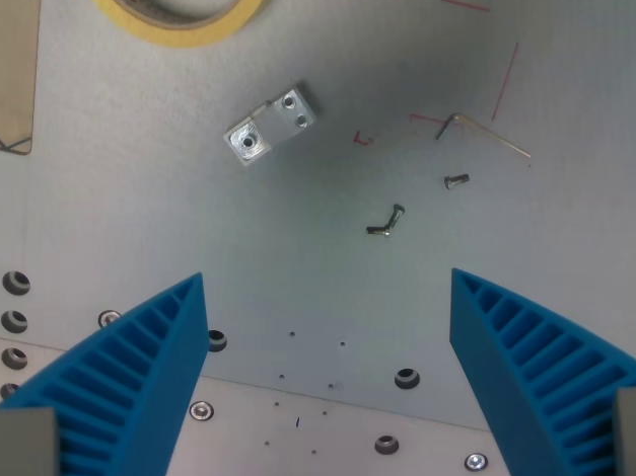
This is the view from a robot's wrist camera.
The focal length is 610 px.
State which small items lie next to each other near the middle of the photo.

Two small screws lie next to each other on the grey surface.

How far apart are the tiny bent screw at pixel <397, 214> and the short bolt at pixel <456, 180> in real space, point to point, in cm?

around 4.2 centimeters

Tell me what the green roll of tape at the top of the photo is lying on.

The roll of tape is yellow, not green, and it is lying on a grey metal surface.

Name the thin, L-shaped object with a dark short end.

a hex key

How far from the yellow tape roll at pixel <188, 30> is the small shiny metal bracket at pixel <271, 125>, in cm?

around 6.7 centimeters

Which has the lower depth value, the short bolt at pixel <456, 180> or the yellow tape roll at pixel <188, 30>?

the yellow tape roll

